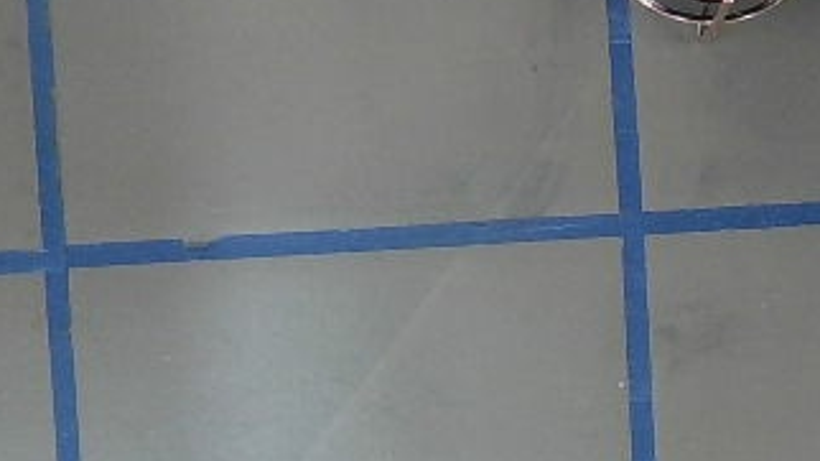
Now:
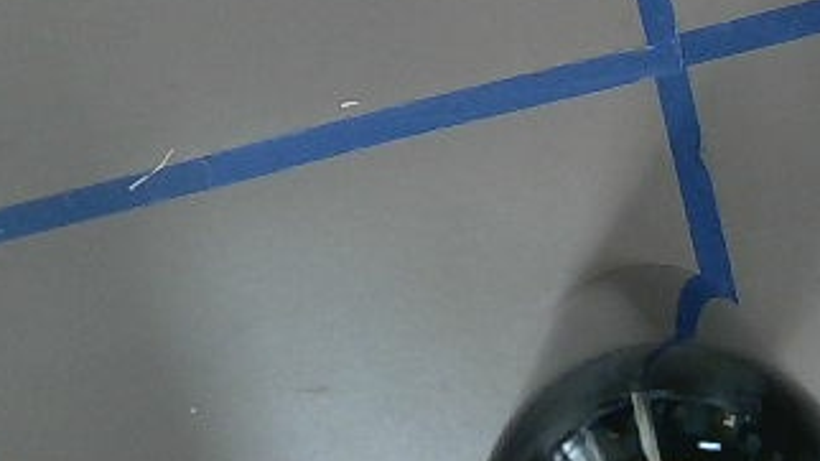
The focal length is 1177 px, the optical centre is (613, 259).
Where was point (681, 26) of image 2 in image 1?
[68, 240]
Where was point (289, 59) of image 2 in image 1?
out of view
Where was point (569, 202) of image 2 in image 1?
out of view
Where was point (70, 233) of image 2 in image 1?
out of view
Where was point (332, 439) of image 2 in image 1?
out of view
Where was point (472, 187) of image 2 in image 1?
out of view
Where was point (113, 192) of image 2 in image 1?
out of view
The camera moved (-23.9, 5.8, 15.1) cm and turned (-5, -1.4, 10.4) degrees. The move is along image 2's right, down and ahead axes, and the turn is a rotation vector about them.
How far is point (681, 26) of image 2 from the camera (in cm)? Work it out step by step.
Match in image 1: (68, 240)
Lens distortion: small
With the camera's turn undone = (68, 240) rotated by (5, 1.4, -10.4) degrees = (98, 234)
Shift in x = 98 − 681 = -583 px
Pixels from centre = 98 − 613 = -515 px
Depth = (focal length × move right − pixels from centre × move ahead) / shift = (1177 × (-23.9) − (-515) × 15.1) / (-583) = (-28130.3 − (-7776.5)) / (-583) = -20353.8 / (-583) = 34.9 cm
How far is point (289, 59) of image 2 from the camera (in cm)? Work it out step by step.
Match in image 1: out of view, so can't triangulate
Depth ≈ 35.2 cm
